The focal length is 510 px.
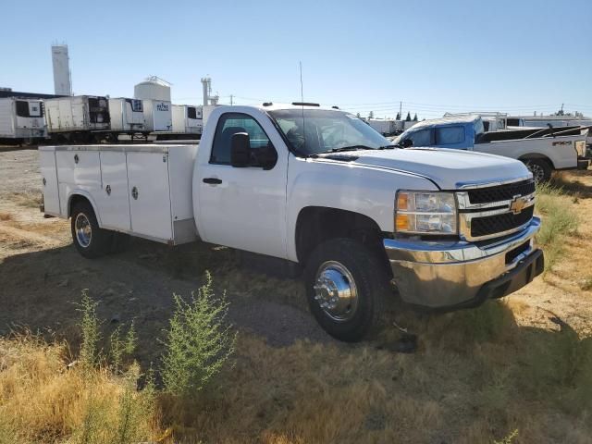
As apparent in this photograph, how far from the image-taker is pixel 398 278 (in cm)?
372

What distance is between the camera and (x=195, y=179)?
17.5ft

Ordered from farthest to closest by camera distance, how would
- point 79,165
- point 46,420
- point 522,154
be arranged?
point 522,154 > point 79,165 > point 46,420

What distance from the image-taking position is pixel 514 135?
1455 centimetres

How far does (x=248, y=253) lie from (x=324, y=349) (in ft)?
4.57

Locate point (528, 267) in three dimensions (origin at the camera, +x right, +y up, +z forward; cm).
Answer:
(187, -37, 407)

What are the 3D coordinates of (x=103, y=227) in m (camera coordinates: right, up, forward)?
(-2.45, -0.06, 6.44)

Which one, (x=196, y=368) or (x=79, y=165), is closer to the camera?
(x=196, y=368)

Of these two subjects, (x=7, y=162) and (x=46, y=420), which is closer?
(x=46, y=420)

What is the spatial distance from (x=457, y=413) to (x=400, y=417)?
1.32 feet

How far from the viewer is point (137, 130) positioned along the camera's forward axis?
33094 mm

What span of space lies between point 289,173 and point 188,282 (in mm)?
2197

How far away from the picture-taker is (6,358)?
155 inches

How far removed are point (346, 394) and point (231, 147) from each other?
2351 mm

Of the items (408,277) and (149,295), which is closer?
(408,277)

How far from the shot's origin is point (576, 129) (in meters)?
13.6

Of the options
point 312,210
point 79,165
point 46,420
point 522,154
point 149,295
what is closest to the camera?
point 46,420

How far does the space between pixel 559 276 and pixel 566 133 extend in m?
9.42

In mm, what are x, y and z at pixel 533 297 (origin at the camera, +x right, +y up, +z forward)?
(2487, -790, 5301)

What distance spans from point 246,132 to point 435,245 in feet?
7.41

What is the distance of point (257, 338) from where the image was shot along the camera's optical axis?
14.5ft

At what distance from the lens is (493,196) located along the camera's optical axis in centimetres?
382

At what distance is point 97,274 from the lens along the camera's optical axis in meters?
6.27
